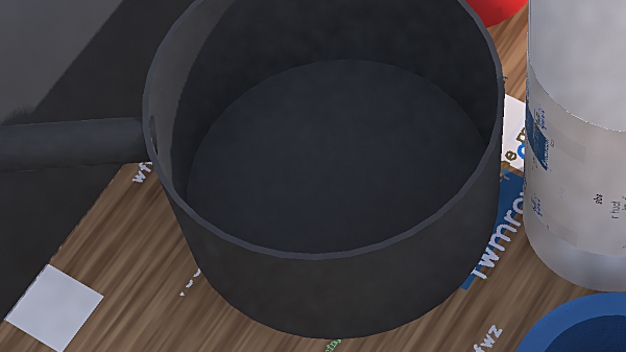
**Is the pot at 294,141 in excess of 1000 mm from the lens?
(A) No (B) Yes**
(A)

**quick q: the point at 448,57 under 2000 mm from the cam?
(A) No (B) Yes**
(B)

**Estimate the camera's range to the point at 476,46.
(A) 1263 mm (B) 776 mm (C) 2055 mm**
(B)

**The point at 533,110 and the point at 134,100: which is further from the camera?
(A) the point at 134,100 (B) the point at 533,110**
(A)

**Which is the closer of the two, the point at 598,322 or the point at 130,106?
(A) the point at 598,322 (B) the point at 130,106**
(A)

**How far does the camera sit from the point at 164,134?
(A) 788 mm (B) 454 mm**
(A)

**Can you measure the pot at 294,141 to the point at 164,134?
(A) 85 mm (B) 57 mm (C) 25 mm (D) 38 mm**
(A)

**Say how far the point at 448,57 is from the point at 533,110.
(A) 128 mm (B) 273 mm**
(A)

